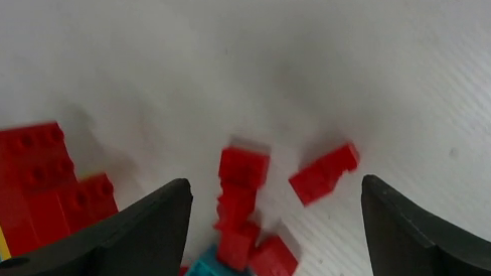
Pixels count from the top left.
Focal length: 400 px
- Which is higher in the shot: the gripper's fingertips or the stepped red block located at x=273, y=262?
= the gripper's fingertips
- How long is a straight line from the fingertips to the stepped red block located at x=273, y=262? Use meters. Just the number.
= 0.069
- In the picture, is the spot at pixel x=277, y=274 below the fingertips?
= yes
